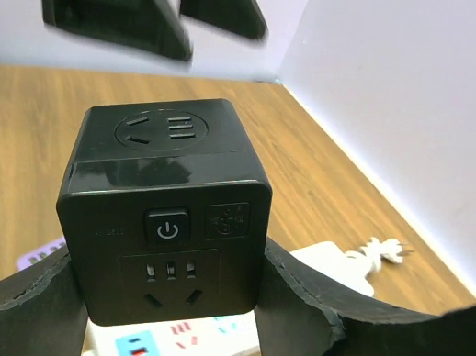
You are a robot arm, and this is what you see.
The black cube plug adapter at [165, 218] less wide than 29 mm? Reply YES or NO.

NO

depth from camera for the black cube plug adapter at [165, 218]

100 mm

